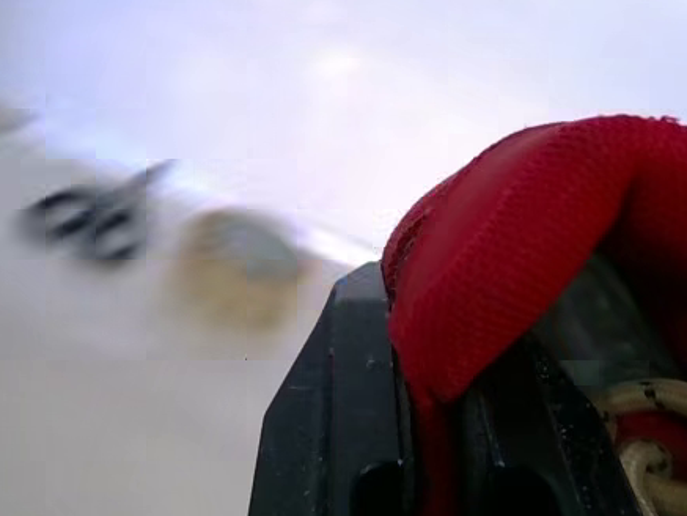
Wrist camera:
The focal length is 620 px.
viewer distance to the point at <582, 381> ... 8.0 centimetres.
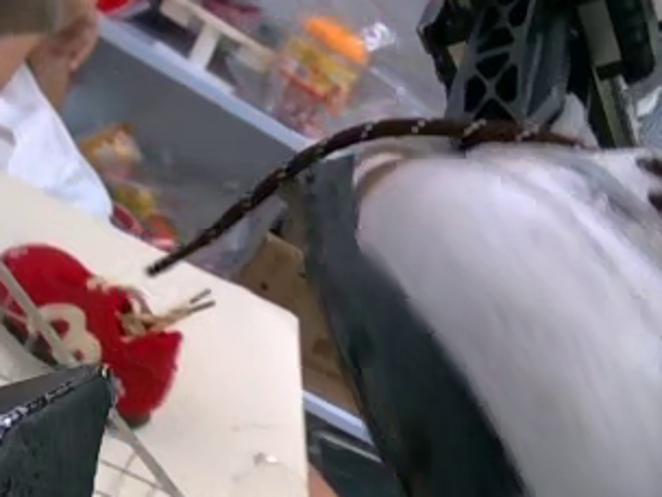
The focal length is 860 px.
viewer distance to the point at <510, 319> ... 9.2 centimetres.
